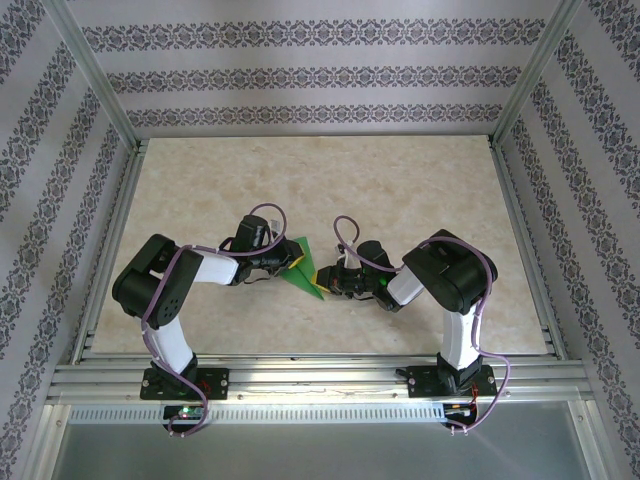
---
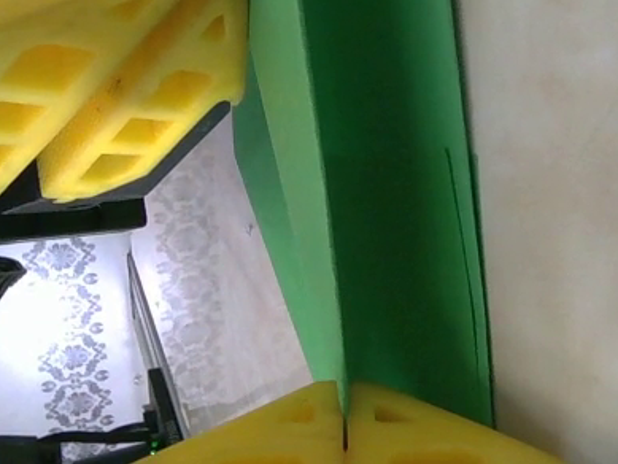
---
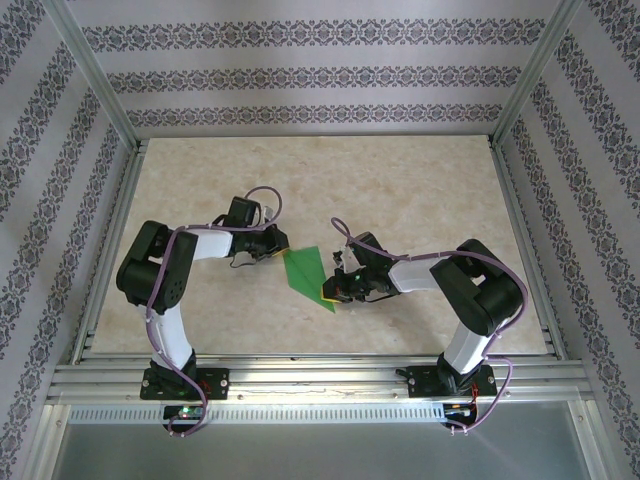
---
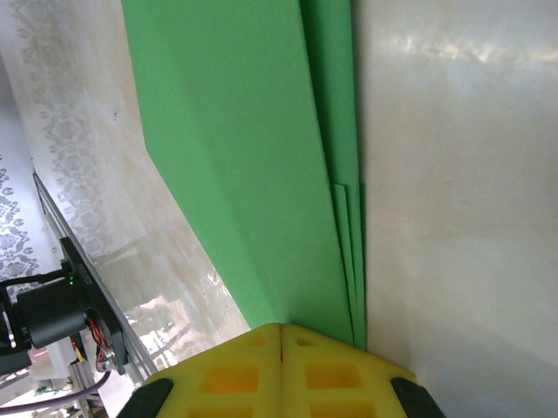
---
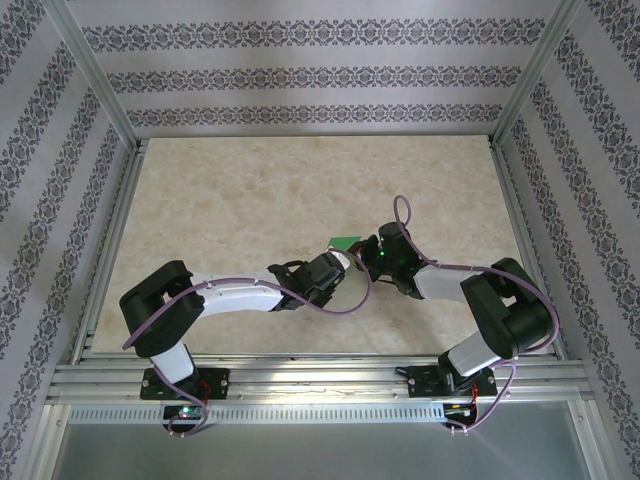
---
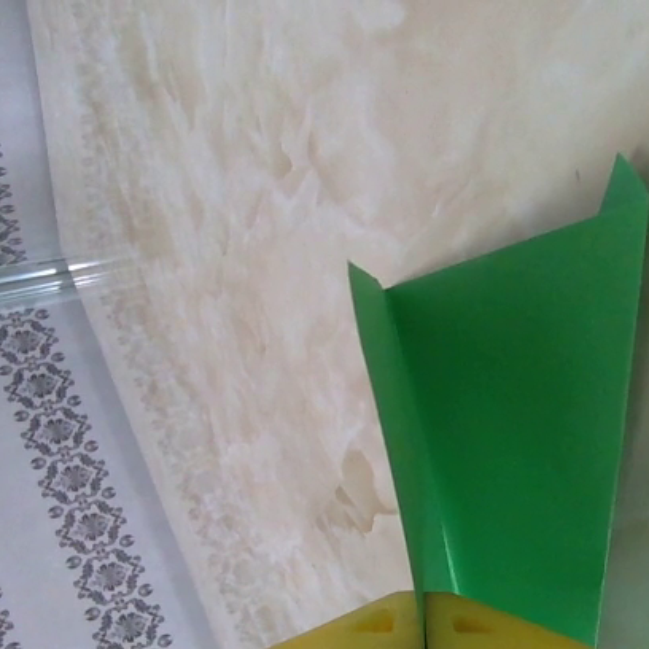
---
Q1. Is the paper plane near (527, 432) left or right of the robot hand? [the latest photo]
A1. right

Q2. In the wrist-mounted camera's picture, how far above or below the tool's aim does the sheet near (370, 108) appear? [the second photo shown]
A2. up: 0.042m

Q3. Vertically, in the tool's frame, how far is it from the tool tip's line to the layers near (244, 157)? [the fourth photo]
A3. up: 0.050m

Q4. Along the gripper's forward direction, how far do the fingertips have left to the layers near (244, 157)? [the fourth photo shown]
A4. approx. 0.008m

